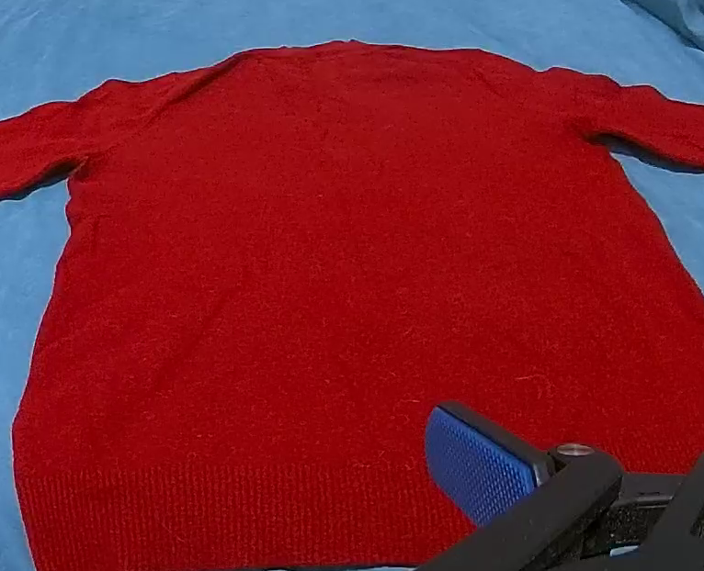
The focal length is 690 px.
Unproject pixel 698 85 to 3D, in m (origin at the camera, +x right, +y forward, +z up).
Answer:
(0.397, 0.672, 0.211)

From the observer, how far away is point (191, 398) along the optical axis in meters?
0.35

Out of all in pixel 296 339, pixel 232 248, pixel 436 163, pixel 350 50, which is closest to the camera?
pixel 296 339

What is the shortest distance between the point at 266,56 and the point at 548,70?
0.956ft

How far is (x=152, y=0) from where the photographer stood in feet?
2.70

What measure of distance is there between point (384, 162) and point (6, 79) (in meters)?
0.43

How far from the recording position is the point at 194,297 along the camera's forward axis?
1.357ft

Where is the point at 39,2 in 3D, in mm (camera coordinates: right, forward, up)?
(-430, 837, 408)

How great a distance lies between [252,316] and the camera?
1.311ft

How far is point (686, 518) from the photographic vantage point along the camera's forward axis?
83 millimetres

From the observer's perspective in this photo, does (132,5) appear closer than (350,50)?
No

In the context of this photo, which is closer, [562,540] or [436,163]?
[562,540]

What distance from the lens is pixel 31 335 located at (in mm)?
387

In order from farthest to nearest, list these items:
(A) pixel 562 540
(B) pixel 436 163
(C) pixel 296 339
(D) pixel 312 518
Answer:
1. (B) pixel 436 163
2. (C) pixel 296 339
3. (D) pixel 312 518
4. (A) pixel 562 540

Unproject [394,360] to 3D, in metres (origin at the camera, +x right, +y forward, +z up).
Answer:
(0.024, 0.372, -0.041)

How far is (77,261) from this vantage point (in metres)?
0.43

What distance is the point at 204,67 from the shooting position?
66.3 cm

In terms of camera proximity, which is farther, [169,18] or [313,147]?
[169,18]

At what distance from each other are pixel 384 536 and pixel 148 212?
29.3cm

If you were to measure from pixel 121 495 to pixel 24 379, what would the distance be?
0.11 metres

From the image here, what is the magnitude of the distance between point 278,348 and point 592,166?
0.30 metres

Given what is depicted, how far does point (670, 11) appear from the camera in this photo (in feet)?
2.42

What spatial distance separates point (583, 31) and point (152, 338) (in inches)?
25.45
